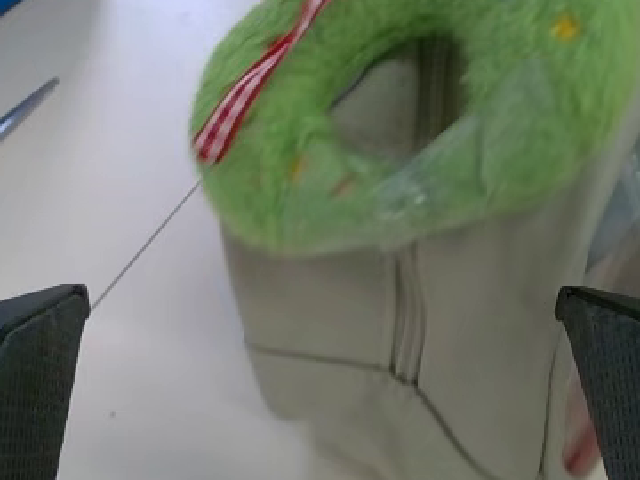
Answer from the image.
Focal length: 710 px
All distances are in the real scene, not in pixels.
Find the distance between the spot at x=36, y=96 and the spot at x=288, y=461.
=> 28.8 cm
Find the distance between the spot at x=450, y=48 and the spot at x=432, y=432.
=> 9.2 cm
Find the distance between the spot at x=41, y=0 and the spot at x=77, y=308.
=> 46.5 cm
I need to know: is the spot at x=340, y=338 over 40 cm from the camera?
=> No
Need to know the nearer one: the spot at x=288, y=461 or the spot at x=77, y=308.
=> The spot at x=77, y=308
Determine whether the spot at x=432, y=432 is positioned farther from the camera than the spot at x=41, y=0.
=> No
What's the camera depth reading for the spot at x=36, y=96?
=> 41.2 cm
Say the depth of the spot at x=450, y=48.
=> 12.0 cm
